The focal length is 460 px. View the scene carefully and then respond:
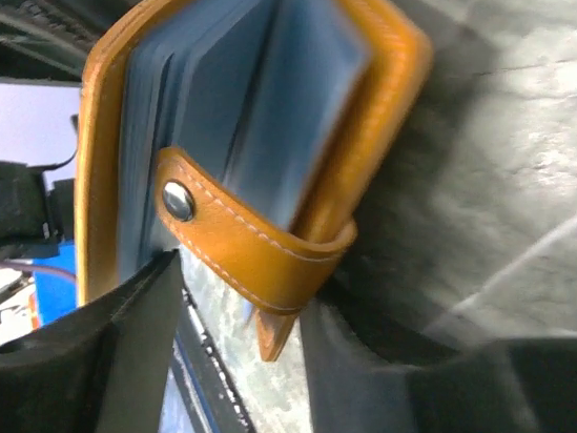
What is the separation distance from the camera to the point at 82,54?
11.1 cm

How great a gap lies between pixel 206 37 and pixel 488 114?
5.7cm

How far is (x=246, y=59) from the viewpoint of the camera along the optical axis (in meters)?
0.105

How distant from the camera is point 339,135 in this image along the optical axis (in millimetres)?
91

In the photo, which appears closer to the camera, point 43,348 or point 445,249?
point 43,348

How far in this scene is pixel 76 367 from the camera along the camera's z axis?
63 mm

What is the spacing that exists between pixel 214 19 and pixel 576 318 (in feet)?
0.290

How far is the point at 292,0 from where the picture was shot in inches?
3.99

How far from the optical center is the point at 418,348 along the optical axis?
0.076 m

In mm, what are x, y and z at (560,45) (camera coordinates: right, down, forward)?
(41, -26, 72)

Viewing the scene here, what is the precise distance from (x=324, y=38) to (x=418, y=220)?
0.147 feet

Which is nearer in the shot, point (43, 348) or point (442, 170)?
point (43, 348)

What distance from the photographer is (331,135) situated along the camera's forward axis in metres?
0.090

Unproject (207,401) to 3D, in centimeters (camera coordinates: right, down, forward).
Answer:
(-5.6, 12.8, 31.5)

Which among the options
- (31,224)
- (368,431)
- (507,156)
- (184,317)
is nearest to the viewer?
(368,431)

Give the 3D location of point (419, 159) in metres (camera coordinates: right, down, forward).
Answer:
(0.028, -0.013, 0.101)

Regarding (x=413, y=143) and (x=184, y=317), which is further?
(x=184, y=317)

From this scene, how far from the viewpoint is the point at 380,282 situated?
4.80 inches

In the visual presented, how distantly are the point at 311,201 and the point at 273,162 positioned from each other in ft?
0.056

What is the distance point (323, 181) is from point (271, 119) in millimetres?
24

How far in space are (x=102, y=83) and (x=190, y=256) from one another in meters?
0.210

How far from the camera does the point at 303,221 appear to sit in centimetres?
10.0

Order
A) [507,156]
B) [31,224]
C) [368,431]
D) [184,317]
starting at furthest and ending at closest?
1. [31,224]
2. [184,317]
3. [507,156]
4. [368,431]
